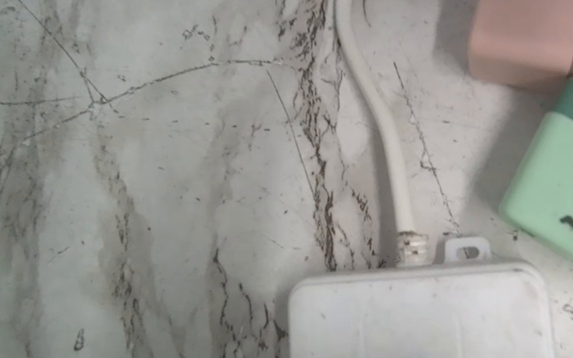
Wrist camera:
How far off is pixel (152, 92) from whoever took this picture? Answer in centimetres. Depth: 19.5 centimetres.
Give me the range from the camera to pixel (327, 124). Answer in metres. Roughly 0.159 metres from the viewpoint.
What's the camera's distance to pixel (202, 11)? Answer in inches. Around 7.5 inches.
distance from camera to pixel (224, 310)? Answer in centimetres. Looks like 16.7 centimetres.
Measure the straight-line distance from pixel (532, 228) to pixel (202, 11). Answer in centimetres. Straight line: 15.4 centimetres.
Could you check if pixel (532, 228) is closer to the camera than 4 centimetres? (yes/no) No.
